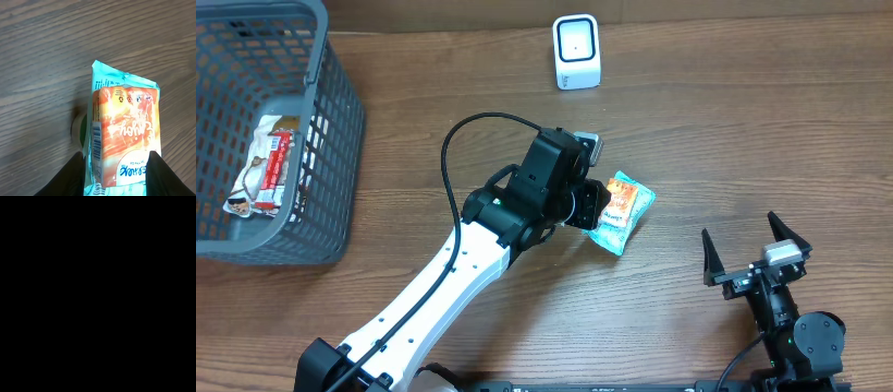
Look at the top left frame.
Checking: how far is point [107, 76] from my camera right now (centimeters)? About 16.9 cm
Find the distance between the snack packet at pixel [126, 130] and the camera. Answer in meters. About 0.135 m
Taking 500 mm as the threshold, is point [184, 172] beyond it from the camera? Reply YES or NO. NO
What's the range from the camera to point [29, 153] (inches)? About 9.2 in
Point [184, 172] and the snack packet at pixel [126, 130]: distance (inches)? About 9.2 in
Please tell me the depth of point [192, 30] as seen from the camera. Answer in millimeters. About 347 mm
